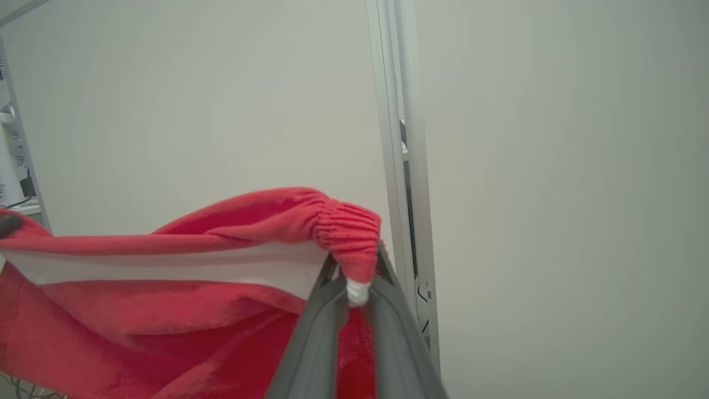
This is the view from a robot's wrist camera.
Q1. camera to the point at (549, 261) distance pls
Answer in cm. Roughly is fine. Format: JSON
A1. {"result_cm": 47}

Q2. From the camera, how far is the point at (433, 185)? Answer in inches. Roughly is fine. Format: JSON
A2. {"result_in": 20}

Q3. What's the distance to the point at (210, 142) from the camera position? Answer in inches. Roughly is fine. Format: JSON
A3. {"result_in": 24}

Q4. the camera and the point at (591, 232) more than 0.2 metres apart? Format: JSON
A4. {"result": true}

